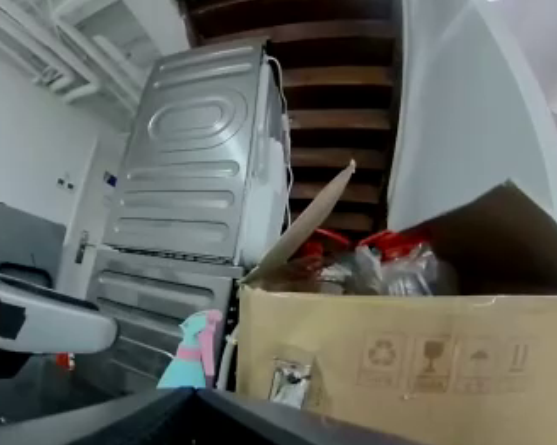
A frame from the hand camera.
If you measured straight from pixel column 374, row 328 to the bottle located at column 192, row 345 with a ruler, what would you get?
[A] 4.0 in
[B] 8.7 in
-> [B]
Quick one: pixel column 362, row 208 or the bottle located at column 192, row 345, which is farther out from the camera?
[A] the bottle located at column 192, row 345
[B] pixel column 362, row 208
-> [B]
What is the distance between the camera and pixel column 257, row 51?
[A] 69.3 in
[B] 33.3 in
-> [B]
How far is pixel column 104, row 143 from me, looking through this camera?
[A] 59.8 in
[B] 125.7 in
[C] 86.7 in
[D] 182.4 in
-> [C]
Estimate depth: pixel column 393, row 379.
[A] 16.7 in
[B] 10.8 in
-> [B]
Camera-to-pixel column 355, row 340 range?
[A] 5.6 in
[B] 24.1 in
[C] 11.6 in
-> [C]
What's the distance to pixel column 374, row 328 from the camera position?
[A] 11.6 in
[B] 7.2 in
-> [A]
